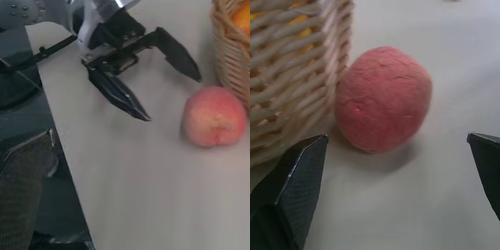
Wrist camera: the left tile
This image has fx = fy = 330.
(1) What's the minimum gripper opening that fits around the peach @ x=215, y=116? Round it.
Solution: 6 cm
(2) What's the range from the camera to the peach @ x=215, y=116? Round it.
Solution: 30 cm
